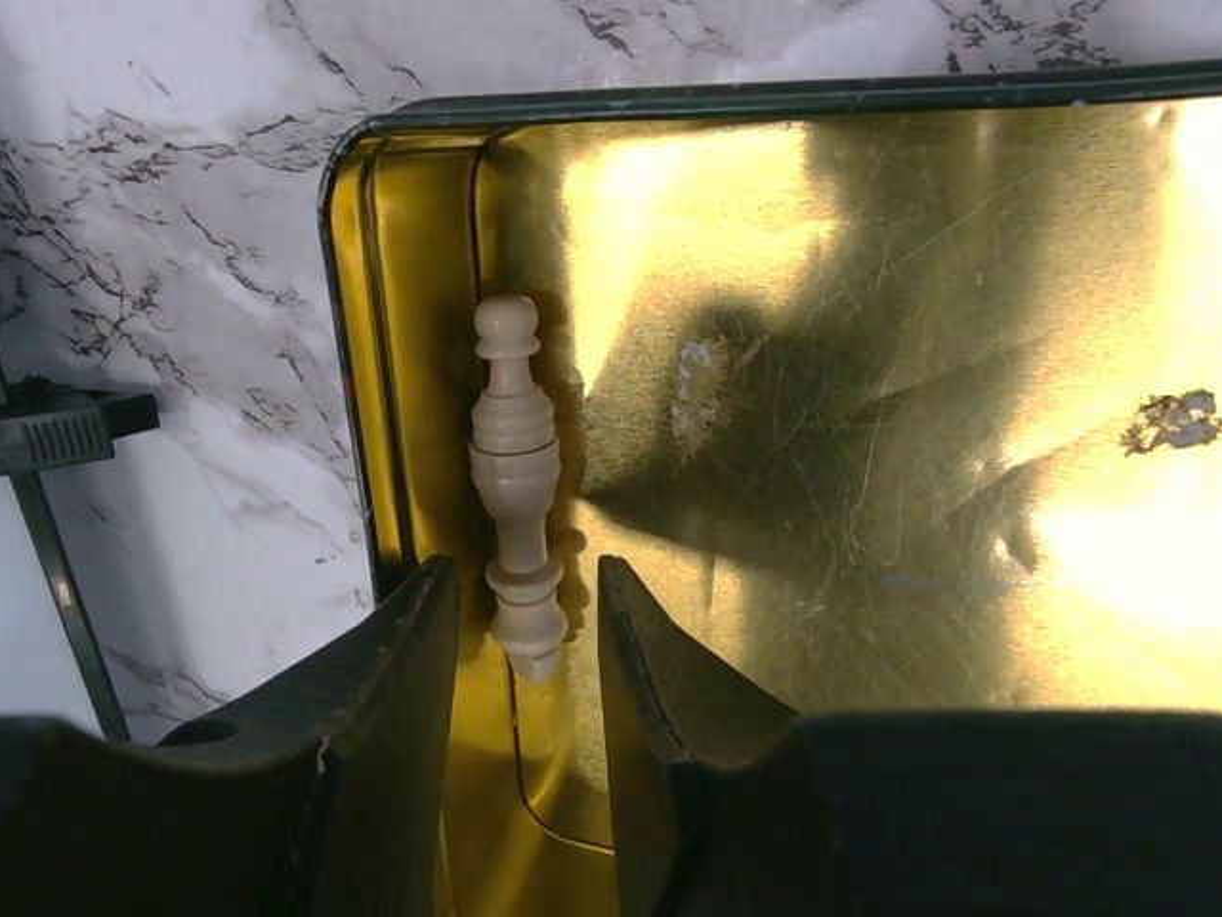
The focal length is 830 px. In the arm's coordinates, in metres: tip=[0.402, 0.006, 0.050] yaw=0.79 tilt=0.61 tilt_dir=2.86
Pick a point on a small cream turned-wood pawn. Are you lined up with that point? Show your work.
Small cream turned-wood pawn: at (510, 440)
Going straight down, the gripper lands at: (560, 531)
Error right in the image ≈ -0.006 m
Error up in the image ≈ 0.021 m
Image right, in the arm's axes = (cos(yaw), sin(yaw)) = (cos(0.79), sin(0.79)) = (0.704, 0.710)
Image up, in the arm's axes = (-sin(yaw), cos(yaw)) = (-0.710, 0.704)
Move = error right × image right + error up × image up = -0.006 × (0.704, 0.710) + 0.021 × (-0.710, 0.704) = (-0.019, 0.011) m
New position = tip + move = (0.402, 0.006) + (-0.019, 0.011) = (0.383, 0.017) m
Length of the move = √((-0.019)² + 0.011²) = 0.022 m
Lined up (within 0.02 m)? 0.022 ≥ 0.02, so no
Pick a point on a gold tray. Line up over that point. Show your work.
Gold tray: at (894, 304)
Going straight down, the gripper lands at: (560, 531)
Error right in the image ≈ 0.057 m
Error up in the image ≈ 0.047 m
Image right, in the arm's axes = (cos(yaw), sin(yaw)) = (cos(0.79), sin(0.79)) = (0.704, 0.710)
Image up, in the arm's axes = (-sin(yaw), cos(yaw)) = (-0.710, 0.704)
Move = error right × image right + error up × image up = 0.057 × (0.704, 0.710) + 0.047 × (-0.710, 0.704) = (0.007, 0.074) m
New position = tip + move = (0.402, 0.006) + (0.007, 0.074) = (0.409, 0.080) m
Length of the move = √(0.007² + 0.074²) = 0.074 m
Lined up to begin with (within 0.02 m)? 0.074 ≥ 0.02, so no
